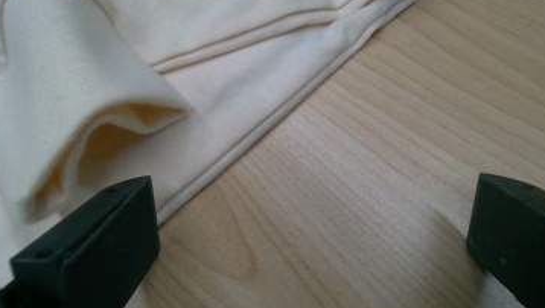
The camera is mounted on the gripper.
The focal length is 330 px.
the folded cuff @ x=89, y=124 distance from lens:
7.9 centimeters.
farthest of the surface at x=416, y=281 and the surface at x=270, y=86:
The surface at x=270, y=86.
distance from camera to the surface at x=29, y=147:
8.0 centimeters.
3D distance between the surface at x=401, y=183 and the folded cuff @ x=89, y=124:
9.1 centimeters.
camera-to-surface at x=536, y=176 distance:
10.6 centimeters.
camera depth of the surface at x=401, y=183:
10.6 centimeters.
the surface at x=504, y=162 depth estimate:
10.9 centimeters.
